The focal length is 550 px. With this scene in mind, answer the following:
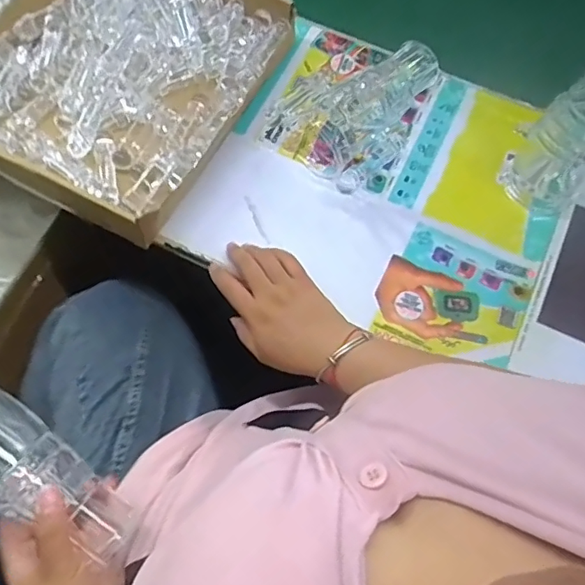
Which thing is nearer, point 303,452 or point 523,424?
point 523,424

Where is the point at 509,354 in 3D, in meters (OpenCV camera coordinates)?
(0.205, 0.059, 0.521)

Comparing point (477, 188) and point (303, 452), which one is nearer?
point (303, 452)

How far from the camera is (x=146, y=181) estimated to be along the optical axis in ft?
1.859

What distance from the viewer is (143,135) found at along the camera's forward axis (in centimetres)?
59.1

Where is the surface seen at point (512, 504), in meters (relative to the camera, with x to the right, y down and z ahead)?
(0.098, 0.094, 0.246)

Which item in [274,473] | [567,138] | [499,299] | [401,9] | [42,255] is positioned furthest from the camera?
[401,9]

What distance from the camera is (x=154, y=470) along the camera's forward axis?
0.491m

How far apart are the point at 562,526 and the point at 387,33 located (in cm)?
107.2

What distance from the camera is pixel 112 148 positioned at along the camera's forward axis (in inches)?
22.70

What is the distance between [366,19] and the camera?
1059mm

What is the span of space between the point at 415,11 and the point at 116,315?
78.4 cm

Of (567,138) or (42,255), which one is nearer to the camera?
(567,138)

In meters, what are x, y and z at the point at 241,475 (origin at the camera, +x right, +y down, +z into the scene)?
(-0.029, 0.105, 0.320)

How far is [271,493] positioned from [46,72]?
1.750 ft

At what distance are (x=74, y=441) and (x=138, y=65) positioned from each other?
405 mm

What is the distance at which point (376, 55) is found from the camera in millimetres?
644

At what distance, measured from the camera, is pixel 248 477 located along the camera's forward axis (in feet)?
1.033

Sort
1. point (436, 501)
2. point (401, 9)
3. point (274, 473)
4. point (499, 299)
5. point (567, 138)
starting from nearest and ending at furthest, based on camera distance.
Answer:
point (436, 501) < point (274, 473) < point (567, 138) < point (499, 299) < point (401, 9)

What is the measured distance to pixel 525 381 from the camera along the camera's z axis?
0.333 meters

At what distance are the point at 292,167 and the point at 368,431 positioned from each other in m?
0.355

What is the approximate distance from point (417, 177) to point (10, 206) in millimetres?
573

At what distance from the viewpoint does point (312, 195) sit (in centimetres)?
58.3
